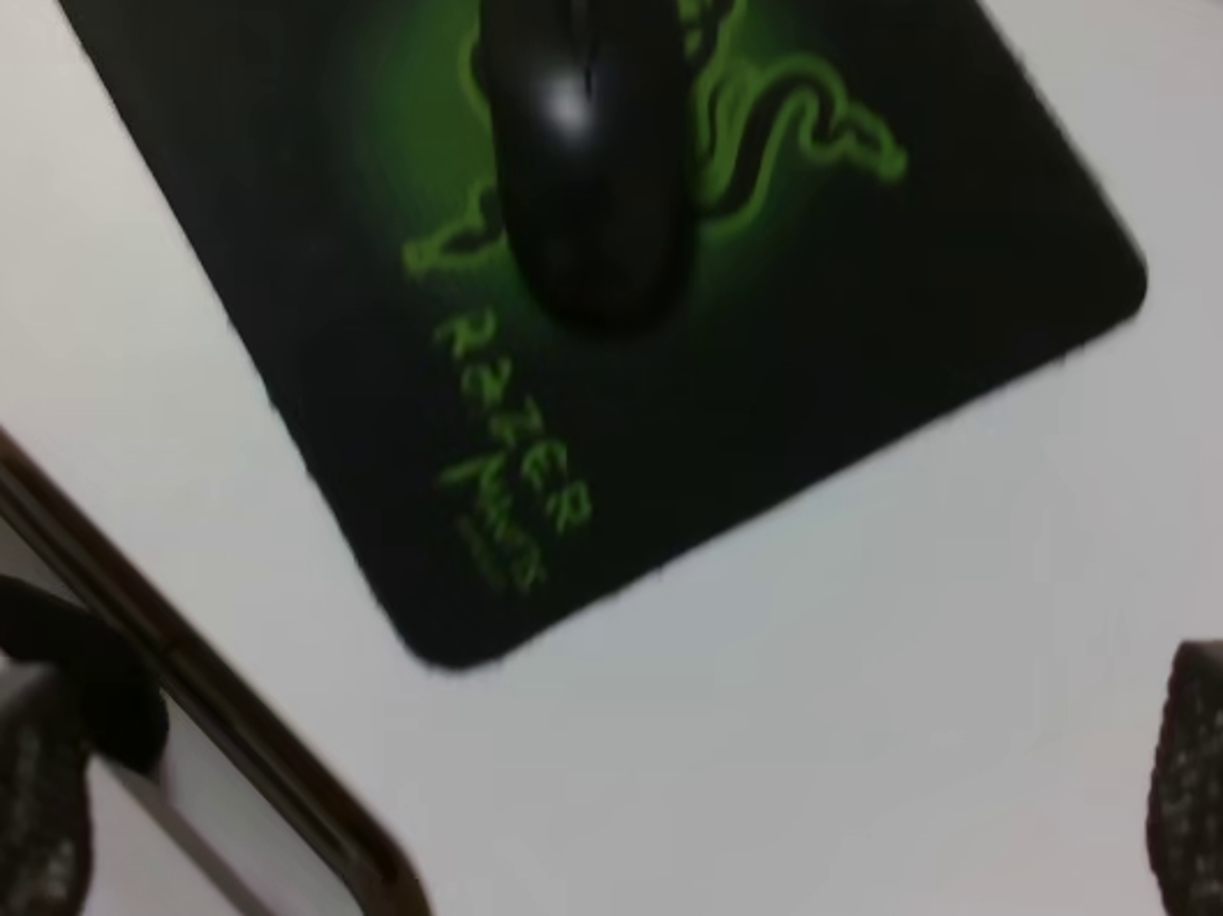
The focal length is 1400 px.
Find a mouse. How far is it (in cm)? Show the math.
Position in the image: (583, 72)
Edge pixels: (496, 153), (688, 124)
Apparent size = √((688 - 496)² + (153 - 124)²) = 194 px
True size ≈ 5.6 cm
Distance from the camera = focal length × true size / apparent size = 1400 × 5.6 / 194 = 40.4 cm
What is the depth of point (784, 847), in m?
0.39
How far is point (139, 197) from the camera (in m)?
0.42
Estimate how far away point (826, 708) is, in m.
0.40
